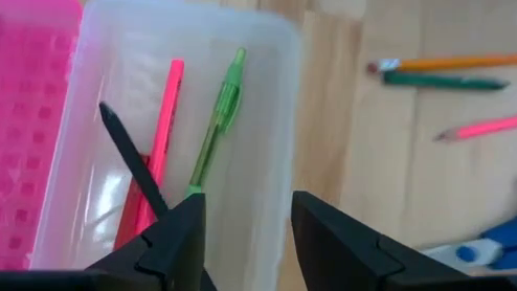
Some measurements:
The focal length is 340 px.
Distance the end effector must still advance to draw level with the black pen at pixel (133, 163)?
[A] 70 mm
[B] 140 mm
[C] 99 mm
C
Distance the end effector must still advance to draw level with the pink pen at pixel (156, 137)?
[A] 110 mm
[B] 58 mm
A
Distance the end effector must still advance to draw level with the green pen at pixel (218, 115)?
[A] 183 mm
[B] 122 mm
B
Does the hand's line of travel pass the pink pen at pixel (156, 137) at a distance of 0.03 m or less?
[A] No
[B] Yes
A
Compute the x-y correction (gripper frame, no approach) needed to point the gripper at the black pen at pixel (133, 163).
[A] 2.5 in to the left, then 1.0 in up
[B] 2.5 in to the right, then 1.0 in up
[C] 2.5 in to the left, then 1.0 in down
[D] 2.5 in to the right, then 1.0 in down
C
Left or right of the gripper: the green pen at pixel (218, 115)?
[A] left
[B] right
A
